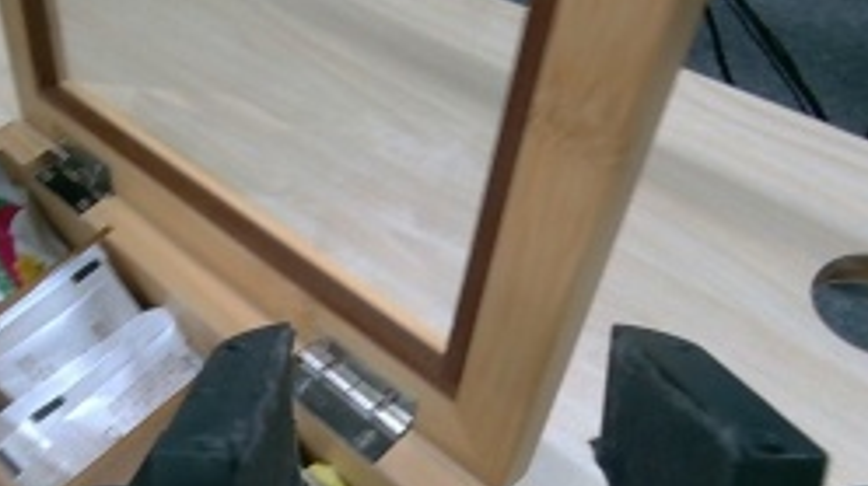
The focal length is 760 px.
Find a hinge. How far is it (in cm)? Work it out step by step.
Location: (341, 389)
Opposite edges: (330, 421), (368, 371)
Apparent size = √((368 - 330)² + (421 - 371)²) = 63 px
Actual size ≈ 1.6 cm
Distance from the camera = focal length · actual size / apparent size = 760 · 1.6 / 63 = 19.3 cm
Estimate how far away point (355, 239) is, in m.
0.193
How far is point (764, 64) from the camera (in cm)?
133.3
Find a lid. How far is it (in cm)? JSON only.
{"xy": [306, 138], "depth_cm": 18.8}
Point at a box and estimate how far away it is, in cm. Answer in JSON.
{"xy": [211, 256], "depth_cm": 22.6}
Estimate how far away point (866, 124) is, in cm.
122.2
